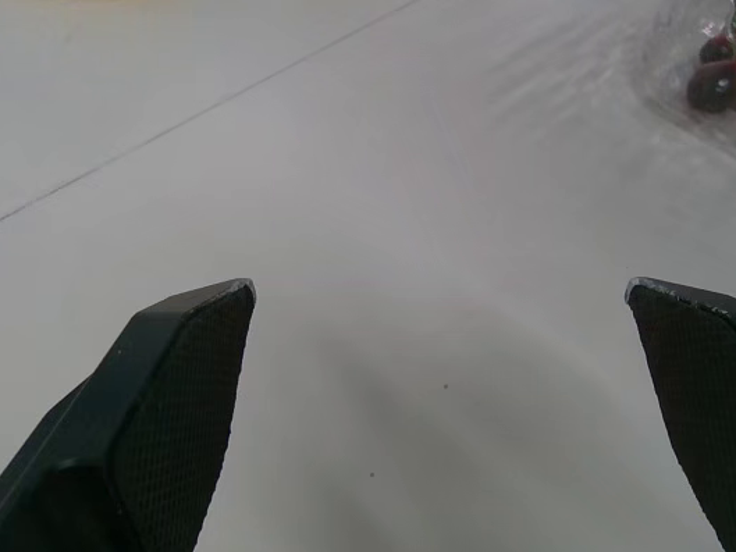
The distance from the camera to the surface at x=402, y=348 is 205 mm.
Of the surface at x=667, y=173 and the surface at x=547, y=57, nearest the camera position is the surface at x=667, y=173.
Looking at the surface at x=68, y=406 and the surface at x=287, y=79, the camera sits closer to the surface at x=68, y=406.
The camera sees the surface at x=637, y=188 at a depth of 266 mm.
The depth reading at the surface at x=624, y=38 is 344 mm.
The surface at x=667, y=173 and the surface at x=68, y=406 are 291 mm apart.
